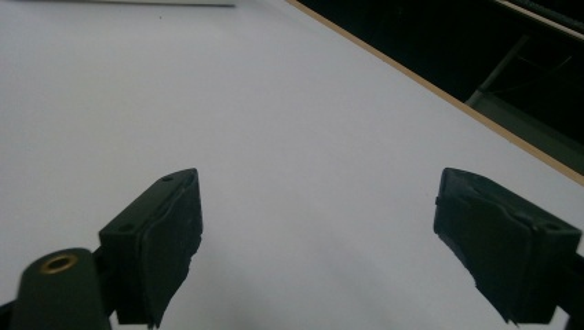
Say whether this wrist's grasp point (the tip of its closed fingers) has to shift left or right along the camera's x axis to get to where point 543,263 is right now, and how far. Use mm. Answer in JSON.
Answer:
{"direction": "right", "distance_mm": 45}

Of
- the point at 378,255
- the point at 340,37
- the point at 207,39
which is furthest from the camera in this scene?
the point at 340,37

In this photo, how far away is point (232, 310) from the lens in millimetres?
135

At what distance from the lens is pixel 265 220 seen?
0.176 m

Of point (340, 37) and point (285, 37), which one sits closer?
point (285, 37)

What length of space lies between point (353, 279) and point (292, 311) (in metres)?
0.040

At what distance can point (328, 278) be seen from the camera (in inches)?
6.31

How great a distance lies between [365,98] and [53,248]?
0.297m

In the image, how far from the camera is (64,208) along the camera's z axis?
14.7cm

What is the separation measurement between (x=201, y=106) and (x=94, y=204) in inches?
4.37

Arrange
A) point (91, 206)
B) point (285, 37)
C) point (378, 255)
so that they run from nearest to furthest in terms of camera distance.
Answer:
point (91, 206) < point (378, 255) < point (285, 37)

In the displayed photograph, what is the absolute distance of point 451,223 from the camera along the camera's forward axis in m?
0.090

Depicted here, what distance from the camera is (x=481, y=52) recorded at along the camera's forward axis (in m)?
1.429

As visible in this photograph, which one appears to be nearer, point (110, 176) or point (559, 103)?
point (110, 176)

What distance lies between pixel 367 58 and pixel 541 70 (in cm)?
146.0

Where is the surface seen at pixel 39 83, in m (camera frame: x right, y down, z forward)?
(-0.173, -0.056, 0.204)

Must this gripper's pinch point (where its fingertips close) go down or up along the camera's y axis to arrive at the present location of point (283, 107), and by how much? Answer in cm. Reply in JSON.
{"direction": "up", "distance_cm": 5.8}

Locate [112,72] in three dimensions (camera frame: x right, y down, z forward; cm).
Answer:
(-14.2, -7.4, 23.6)

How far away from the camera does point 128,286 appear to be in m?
0.063

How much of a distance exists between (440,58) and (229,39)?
1.505m

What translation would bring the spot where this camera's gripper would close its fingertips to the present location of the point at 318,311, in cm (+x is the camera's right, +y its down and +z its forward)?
(0.5, 6.5, 3.3)

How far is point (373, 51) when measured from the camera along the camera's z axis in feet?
1.729

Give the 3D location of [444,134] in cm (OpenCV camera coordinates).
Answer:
(16.7, -3.4, 32.6)

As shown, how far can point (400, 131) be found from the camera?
11.87 inches

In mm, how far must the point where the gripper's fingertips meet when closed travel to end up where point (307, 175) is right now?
102

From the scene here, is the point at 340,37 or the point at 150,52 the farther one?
the point at 340,37

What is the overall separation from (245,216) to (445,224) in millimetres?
110
